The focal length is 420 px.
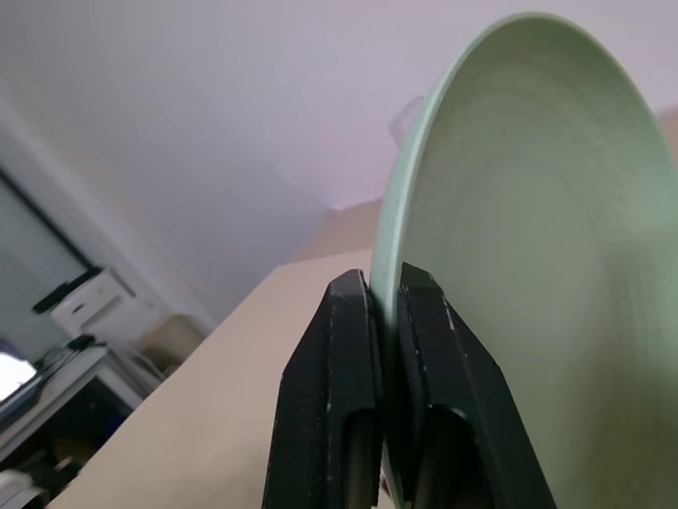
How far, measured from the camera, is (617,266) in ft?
0.59

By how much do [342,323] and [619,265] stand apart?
0.538 ft

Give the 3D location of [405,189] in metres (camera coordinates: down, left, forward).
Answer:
(-0.012, -0.014, 0.080)

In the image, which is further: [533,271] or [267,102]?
[267,102]

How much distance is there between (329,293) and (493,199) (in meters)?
0.09

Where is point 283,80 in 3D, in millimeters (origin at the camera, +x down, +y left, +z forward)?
(-331, 96, 792)

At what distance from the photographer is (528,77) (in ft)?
0.44

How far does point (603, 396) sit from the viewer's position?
0.16m

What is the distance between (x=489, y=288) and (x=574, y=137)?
0.246 ft

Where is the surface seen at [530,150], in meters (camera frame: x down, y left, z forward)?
(-0.037, -0.070, 0.148)

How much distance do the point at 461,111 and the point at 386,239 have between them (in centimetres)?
5.8

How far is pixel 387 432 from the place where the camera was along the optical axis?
7.2 centimetres

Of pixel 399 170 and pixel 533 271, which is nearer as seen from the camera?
pixel 399 170

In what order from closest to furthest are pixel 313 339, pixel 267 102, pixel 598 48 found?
pixel 313 339, pixel 598 48, pixel 267 102

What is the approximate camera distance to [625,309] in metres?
0.18

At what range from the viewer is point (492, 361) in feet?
0.22

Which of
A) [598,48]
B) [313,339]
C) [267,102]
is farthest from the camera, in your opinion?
[267,102]

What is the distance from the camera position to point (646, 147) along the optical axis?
16.7 cm

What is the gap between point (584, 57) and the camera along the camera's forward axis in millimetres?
141

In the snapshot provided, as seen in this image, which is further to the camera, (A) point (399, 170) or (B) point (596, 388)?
(B) point (596, 388)

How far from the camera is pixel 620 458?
0.15 meters

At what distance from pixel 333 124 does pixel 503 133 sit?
697mm
